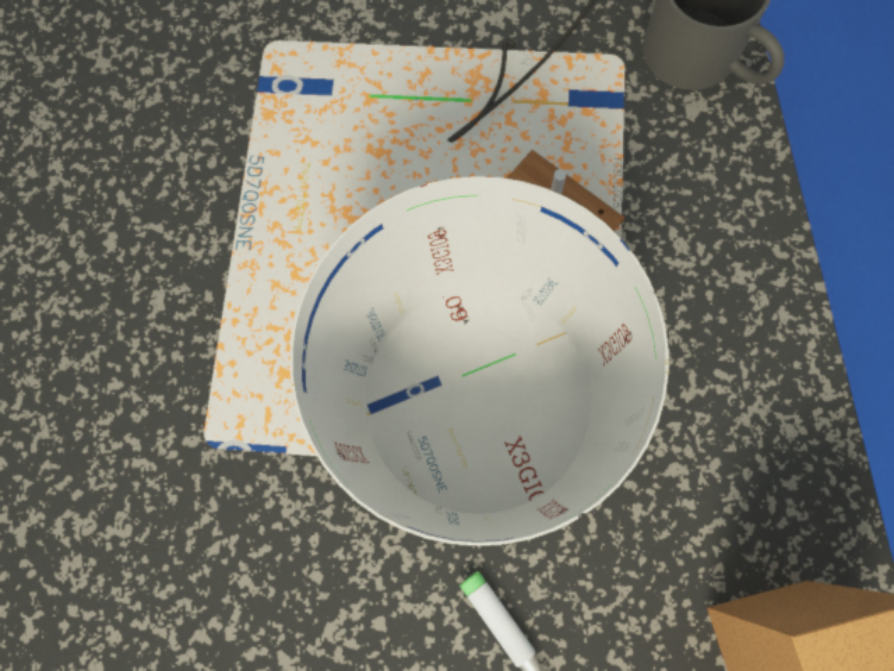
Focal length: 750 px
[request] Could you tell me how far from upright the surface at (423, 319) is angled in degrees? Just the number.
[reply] 90
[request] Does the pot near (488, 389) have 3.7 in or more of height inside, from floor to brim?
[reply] yep
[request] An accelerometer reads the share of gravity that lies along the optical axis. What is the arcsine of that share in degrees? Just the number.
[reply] 75
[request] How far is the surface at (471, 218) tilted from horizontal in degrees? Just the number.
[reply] 86
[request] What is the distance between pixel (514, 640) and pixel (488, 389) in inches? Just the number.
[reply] 7.0
